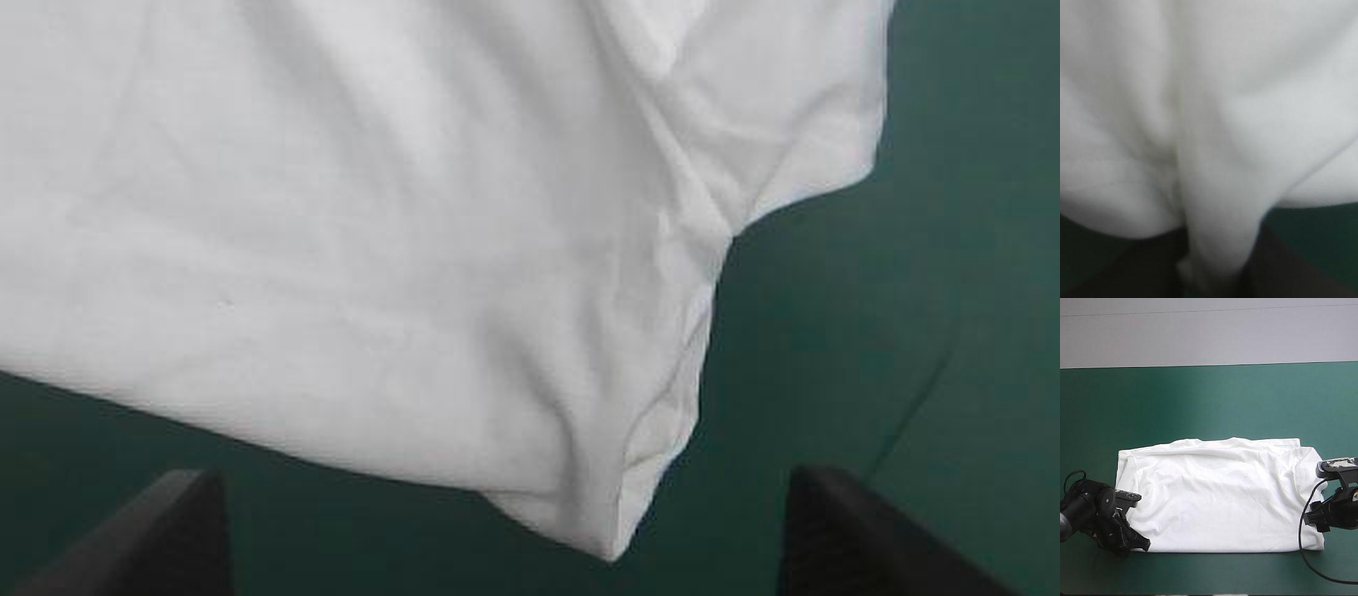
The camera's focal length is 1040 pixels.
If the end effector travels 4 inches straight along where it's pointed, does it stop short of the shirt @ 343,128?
yes
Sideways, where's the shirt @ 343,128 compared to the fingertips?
The left/right gap between the gripper fingers and the shirt @ 343,128 measures 1.4 inches left.
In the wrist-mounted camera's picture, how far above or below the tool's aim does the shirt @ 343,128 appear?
Aligning the fingers with the shirt @ 343,128, as seen in the wrist camera, takes a vertical move of 0.7 inches up.
